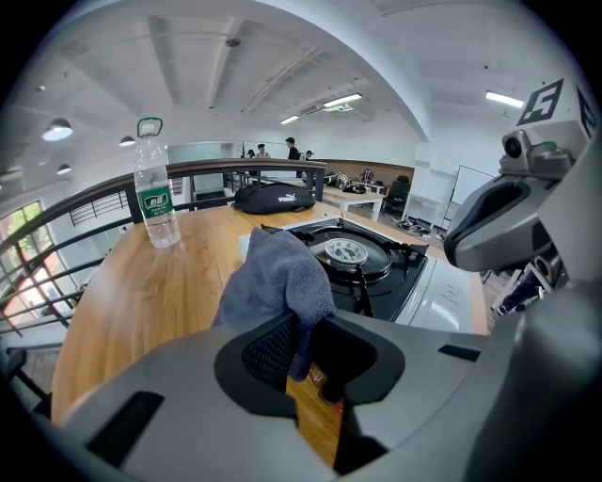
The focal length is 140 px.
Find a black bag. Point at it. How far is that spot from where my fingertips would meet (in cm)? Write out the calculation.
Where the fingertips would meet: pixel (312, 305), depth ≈ 11.0 cm
Black bag: pixel (266, 198), depth ≈ 55.9 cm
Ahead = object depth - fingertip depth = 55.9 - 11.0 = 44.9 cm
Right of the fingertips ≈ -15.4 cm
Down from the fingertips ≈ -22.7 cm
Straight-line distance = sqrt(ahead^2 + right^2 + down^2) = sqrt(44.9^2 + (-15.4)^2 + (-22.7)^2) = 52.6 cm
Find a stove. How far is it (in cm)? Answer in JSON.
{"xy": [383, 279], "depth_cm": 16.0}
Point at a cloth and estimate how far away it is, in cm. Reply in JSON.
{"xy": [280, 277], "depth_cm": 10.4}
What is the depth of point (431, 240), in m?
2.298
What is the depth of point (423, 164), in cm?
268.3
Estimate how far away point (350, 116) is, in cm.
360.4
